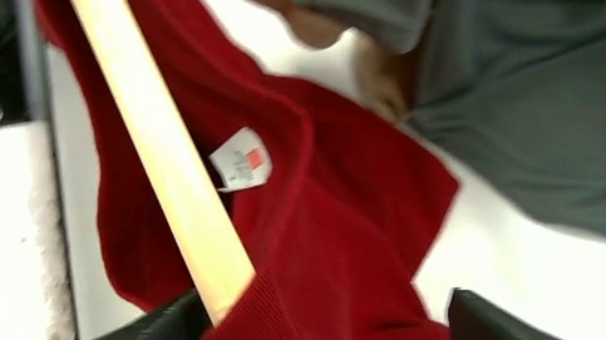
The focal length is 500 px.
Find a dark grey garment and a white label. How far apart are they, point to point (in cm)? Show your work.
Dark grey garment: pixel (572, 116), depth ≈ 50.0 cm
White label: pixel (244, 163), depth ≈ 16.4 cm
Difference in the image plane ≈ 29.4 cm
Depth difference = 50.0 - 16.4 = 33.6 cm
Total distance = sqrt(difference in the image plane^2 + depth difference^2) = sqrt(29.4^2 + 33.6^2) = 44.6 cm
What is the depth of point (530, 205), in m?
0.460
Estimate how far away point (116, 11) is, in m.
0.117
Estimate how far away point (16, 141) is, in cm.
42.4
